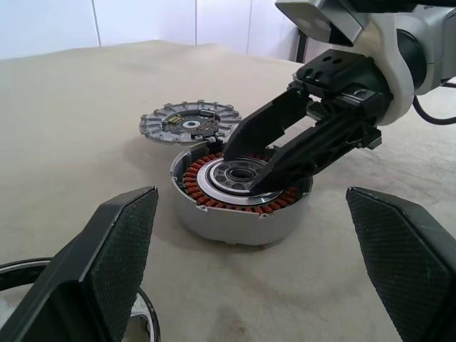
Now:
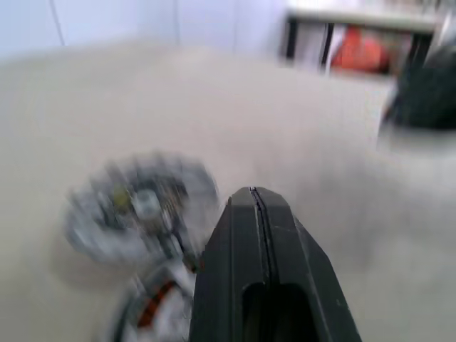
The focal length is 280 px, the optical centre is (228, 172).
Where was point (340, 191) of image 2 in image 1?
hidden
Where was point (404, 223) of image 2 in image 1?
[355, 152]
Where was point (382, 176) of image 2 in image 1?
hidden
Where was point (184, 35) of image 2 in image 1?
[200, 42]
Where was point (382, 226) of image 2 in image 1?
hidden
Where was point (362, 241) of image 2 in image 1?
hidden
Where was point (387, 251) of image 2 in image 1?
[337, 164]
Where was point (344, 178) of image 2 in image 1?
hidden
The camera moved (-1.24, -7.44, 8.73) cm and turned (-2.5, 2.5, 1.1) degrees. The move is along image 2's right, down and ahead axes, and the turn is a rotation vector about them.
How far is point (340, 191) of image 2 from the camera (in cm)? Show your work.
Match in image 1: hidden, so can't triangulate
Estimated depth: about 23.5 cm
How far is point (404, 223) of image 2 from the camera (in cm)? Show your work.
Match in image 1: (355, 152)
Lens distortion: small
Without the rotation = (355, 152) rotated by (2.5, -2.5, -1.1) degrees = (341, 138)
Parallax in y = 138 - 223 = -85 px
Pixels from centre = 138 - 172 = -34 px
Depth = (focal length * move down - pixels from centre * move ahead) / parallax = (280 * (-7.44) - (-34) * 8.73) / (-85) = (-2083.2 - (-296.82)) / (-85) = -1786.38 / (-85) = 21.0 cm
